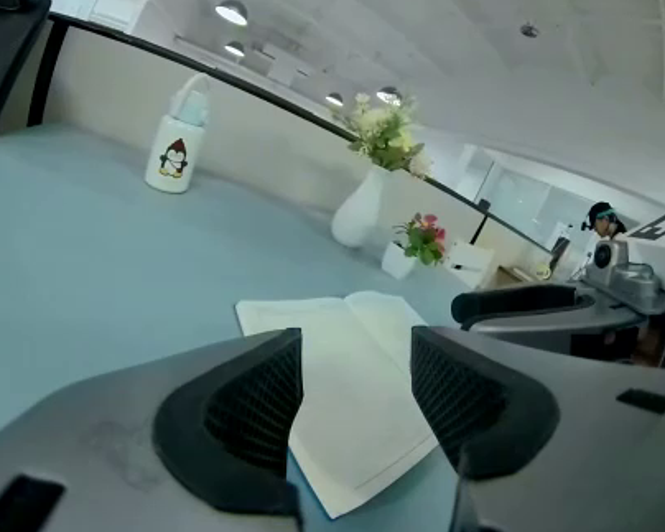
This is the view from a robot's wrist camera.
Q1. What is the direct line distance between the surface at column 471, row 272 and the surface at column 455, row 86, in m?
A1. 4.53 m

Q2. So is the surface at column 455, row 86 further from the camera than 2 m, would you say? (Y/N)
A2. Y

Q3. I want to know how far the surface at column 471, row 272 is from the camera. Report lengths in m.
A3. 1.08 m

